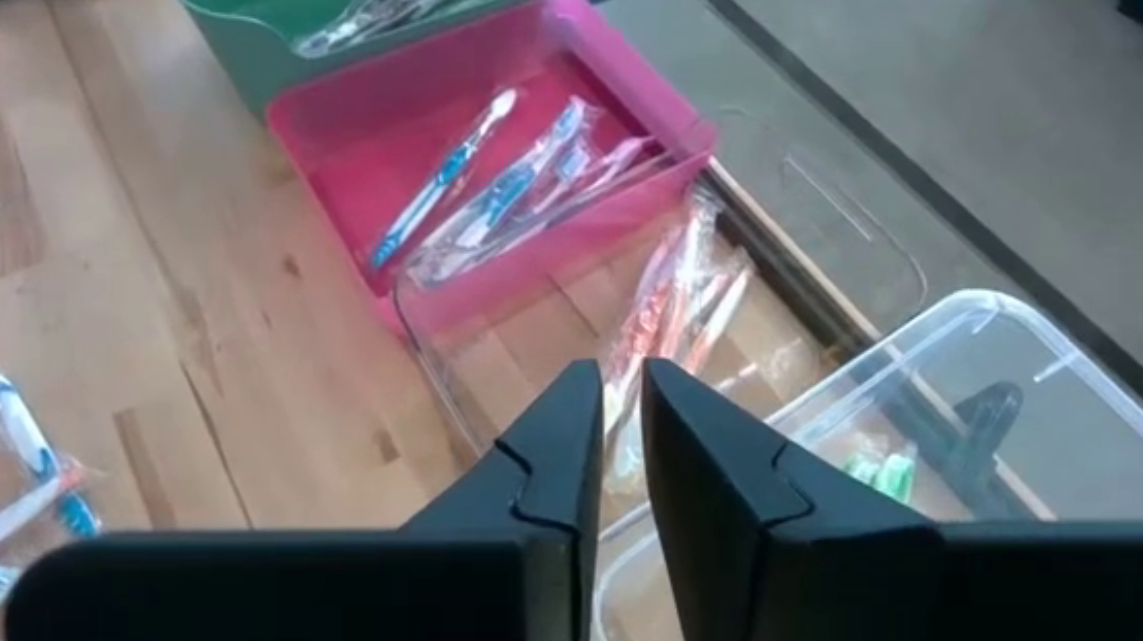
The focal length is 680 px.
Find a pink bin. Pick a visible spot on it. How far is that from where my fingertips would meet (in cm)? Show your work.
Where the fingertips would meet: pixel (636, 393), depth ≈ 10.9 cm
Pink bin: pixel (370, 126), depth ≈ 50.3 cm
Ahead = object depth − fingertip depth = 50.3 − 10.9 = 39.4 cm
Right of the fingertips ≈ -16.0 cm
Down from the fingertips ≈ -13.2 cm
Total distance = √(ahead² + right² + down²) = √(39.4² + (-16.0)² + (-13.2)²) = 44.5 cm
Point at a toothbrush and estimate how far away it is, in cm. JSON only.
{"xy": [452, 170], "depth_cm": 48.9}
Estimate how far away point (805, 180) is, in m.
1.663
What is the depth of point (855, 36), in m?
1.973
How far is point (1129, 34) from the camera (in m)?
2.071
